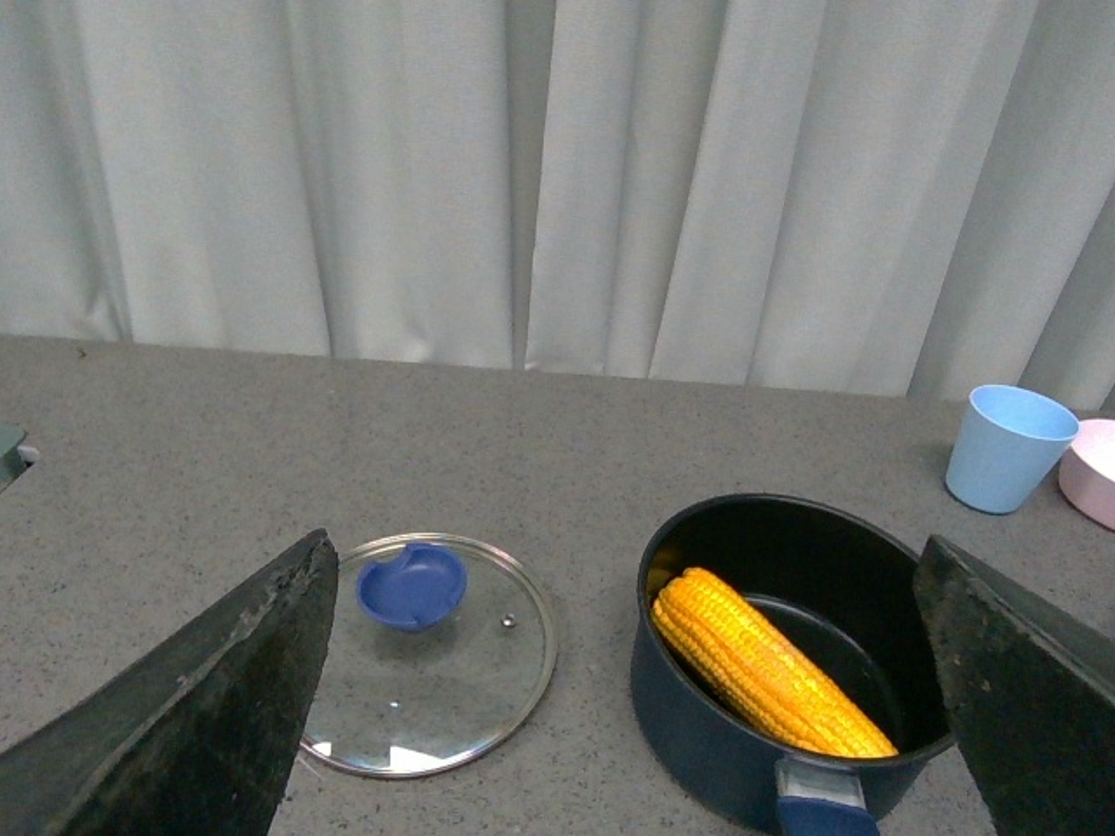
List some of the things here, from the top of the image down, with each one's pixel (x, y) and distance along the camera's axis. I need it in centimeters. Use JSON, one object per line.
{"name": "light blue cup", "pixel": [1009, 439], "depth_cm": 52.0}
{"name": "pink cup", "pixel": [1087, 469], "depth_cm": 55.5}
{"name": "dark blue pot", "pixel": [837, 584], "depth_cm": 42.3}
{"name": "yellow corn cob", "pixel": [744, 659], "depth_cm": 35.7}
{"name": "glass pot lid", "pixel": [392, 701], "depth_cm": 38.5}

